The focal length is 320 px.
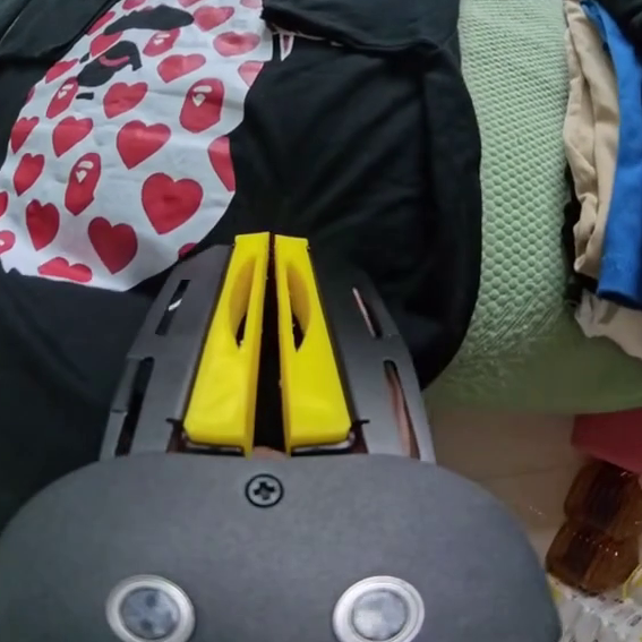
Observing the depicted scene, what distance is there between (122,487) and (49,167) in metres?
0.24

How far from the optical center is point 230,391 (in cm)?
7.0

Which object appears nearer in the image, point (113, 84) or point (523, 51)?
point (113, 84)

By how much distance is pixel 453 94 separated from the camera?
147 mm

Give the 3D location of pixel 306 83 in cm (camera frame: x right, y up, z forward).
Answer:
(-0.5, 15.2, 16.6)

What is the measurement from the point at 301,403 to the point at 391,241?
0.393 ft

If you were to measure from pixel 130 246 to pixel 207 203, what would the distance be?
56 millimetres

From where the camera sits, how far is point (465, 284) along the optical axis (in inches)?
6.18

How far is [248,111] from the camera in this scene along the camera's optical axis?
161 millimetres

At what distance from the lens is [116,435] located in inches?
2.32

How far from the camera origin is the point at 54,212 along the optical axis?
0.517ft

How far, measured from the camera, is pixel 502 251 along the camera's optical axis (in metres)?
0.17

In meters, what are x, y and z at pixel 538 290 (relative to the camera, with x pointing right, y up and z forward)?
(0.139, 0.012, 0.179)

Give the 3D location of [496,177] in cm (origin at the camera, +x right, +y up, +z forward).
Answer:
(11.6, 8.4, 17.3)

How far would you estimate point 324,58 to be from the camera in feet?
0.56

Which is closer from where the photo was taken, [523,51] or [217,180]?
[217,180]

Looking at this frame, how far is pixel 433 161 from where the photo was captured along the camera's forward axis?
0.15 metres

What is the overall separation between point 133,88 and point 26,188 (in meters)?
0.12

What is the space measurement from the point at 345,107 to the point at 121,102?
16.2 centimetres

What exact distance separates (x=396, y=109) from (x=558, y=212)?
132mm
